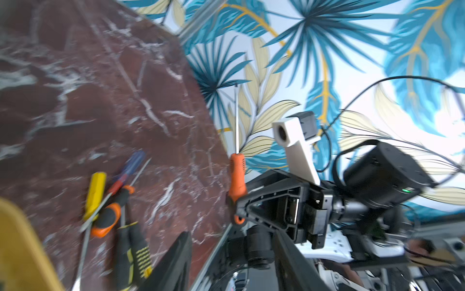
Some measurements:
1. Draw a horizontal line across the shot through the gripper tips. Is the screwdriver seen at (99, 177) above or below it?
above
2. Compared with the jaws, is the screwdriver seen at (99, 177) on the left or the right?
left
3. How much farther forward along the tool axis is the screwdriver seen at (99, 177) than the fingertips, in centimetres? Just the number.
15.3
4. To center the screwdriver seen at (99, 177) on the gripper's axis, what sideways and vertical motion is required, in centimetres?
21.7 left / 7.7 down
